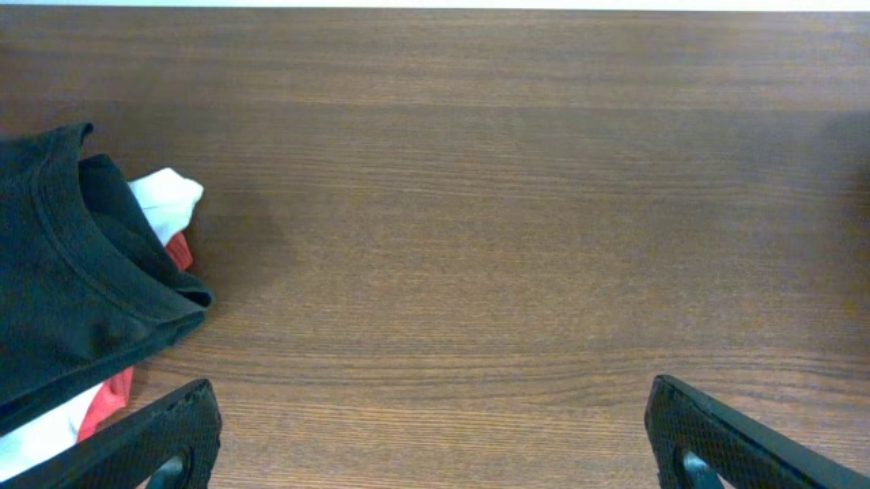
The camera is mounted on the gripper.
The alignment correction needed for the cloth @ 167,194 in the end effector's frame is 0.219 m left and 0.048 m down.
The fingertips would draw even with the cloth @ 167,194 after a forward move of 0.268 m.
